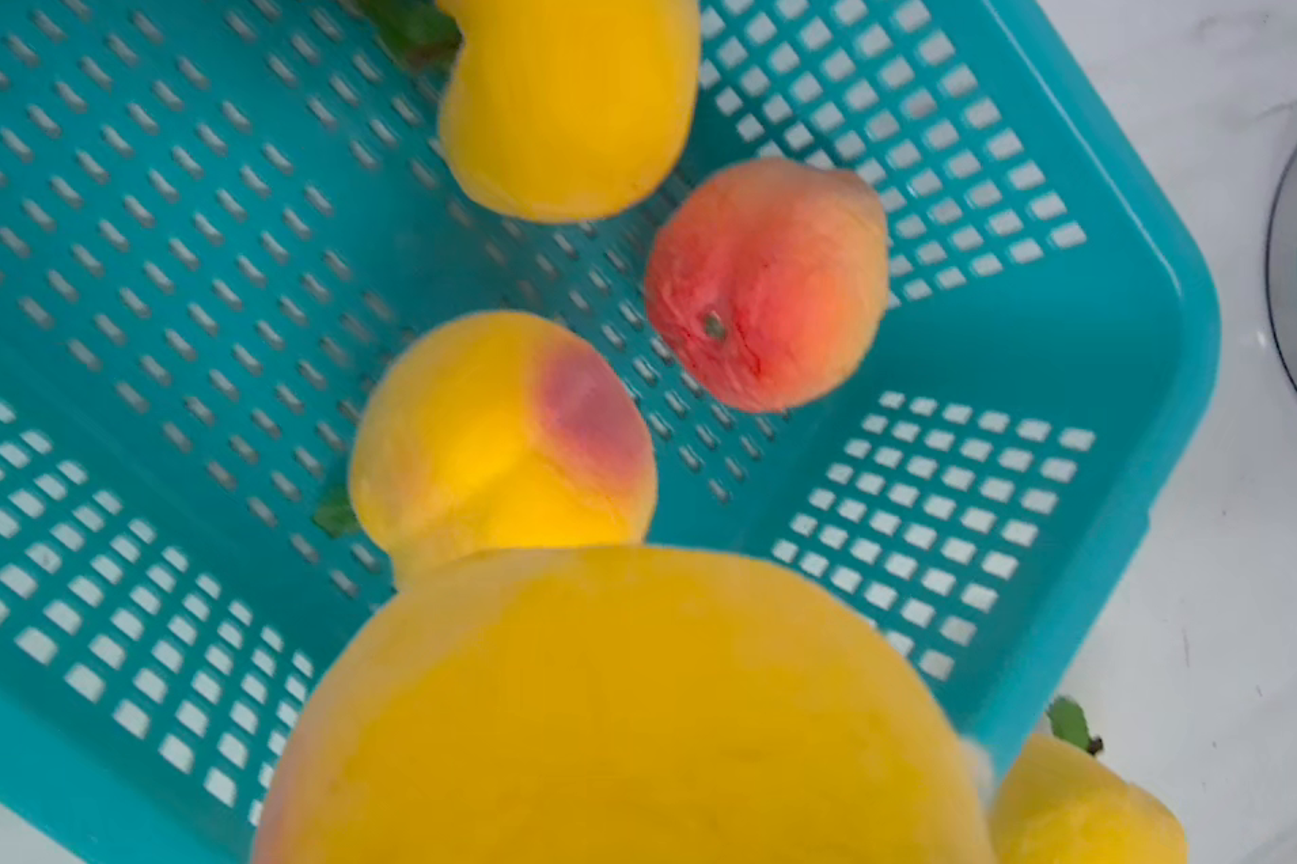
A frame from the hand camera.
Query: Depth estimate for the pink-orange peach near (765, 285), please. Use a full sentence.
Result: The distance between the lens and the pink-orange peach near (765, 285) is 23.9 cm.
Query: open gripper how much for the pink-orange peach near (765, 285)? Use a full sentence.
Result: The breadth of the pink-orange peach near (765, 285) is about 6.5 cm.
